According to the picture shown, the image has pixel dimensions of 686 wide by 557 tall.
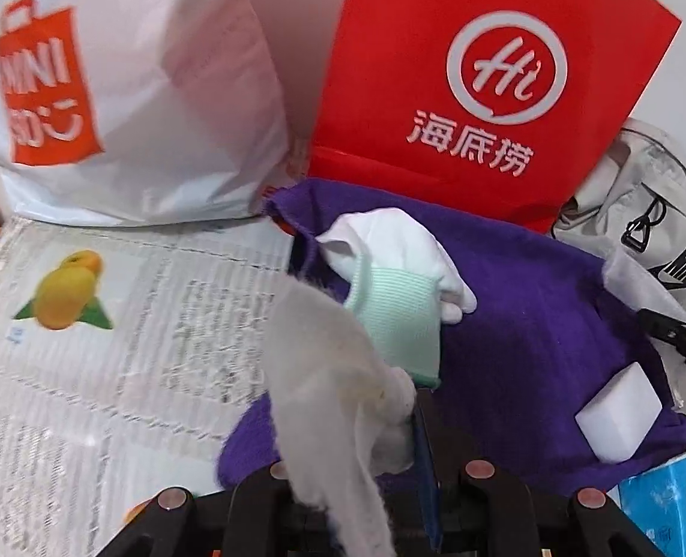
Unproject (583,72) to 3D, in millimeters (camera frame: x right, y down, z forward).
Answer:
(161, -148, 186)

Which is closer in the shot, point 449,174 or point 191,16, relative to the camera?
point 191,16

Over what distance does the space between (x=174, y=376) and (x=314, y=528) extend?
15.2cm

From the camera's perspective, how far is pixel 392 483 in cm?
12.9

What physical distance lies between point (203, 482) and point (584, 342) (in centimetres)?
30.9

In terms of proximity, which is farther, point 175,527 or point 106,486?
point 106,486

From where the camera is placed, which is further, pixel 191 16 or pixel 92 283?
pixel 92 283

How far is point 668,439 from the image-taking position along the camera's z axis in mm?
194

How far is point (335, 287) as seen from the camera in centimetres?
24.3

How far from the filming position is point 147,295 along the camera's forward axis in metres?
0.215

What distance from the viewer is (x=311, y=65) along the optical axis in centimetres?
28.4

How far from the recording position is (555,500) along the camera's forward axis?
64 mm

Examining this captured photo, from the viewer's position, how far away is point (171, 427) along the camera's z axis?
17.1 cm

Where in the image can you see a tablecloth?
(84, 369)

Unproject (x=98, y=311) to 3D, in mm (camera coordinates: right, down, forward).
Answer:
(-158, 18, 199)

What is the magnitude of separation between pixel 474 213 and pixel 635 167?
0.177m

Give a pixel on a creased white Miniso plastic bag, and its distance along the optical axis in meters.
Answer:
(115, 68), 0.126 meters

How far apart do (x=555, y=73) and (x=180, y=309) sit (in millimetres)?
291

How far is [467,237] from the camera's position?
28.4cm

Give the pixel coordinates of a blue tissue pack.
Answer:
[679, 514]

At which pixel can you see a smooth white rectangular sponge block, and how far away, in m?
(619,418), 0.189 m
